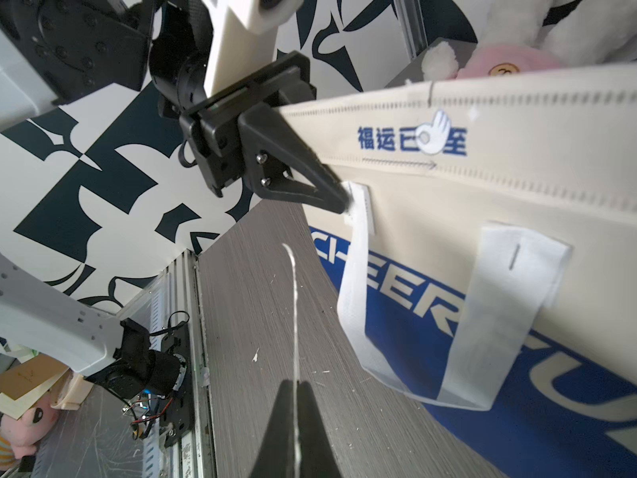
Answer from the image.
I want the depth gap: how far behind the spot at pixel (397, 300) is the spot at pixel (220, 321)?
roughly 34.4 cm

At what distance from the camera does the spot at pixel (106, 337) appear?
roughly 35.7 cm

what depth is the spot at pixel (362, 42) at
roughly 59.6 cm

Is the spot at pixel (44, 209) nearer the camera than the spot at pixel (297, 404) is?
nope

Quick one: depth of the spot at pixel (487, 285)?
roughly 11.3 cm

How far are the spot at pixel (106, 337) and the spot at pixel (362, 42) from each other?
roughly 70.3 cm

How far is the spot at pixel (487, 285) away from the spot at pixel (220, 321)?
roughly 48.5 cm

